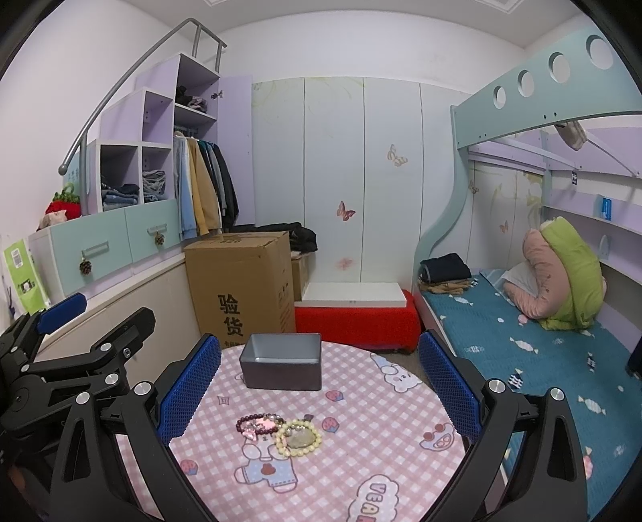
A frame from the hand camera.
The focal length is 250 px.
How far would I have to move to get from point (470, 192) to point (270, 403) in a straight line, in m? 1.741 m
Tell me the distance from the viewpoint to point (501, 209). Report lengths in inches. 56.1 in
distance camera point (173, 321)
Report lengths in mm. 994 mm
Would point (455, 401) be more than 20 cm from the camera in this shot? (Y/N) N
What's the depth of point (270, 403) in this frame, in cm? 38.2 cm
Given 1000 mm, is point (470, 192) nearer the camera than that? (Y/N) N
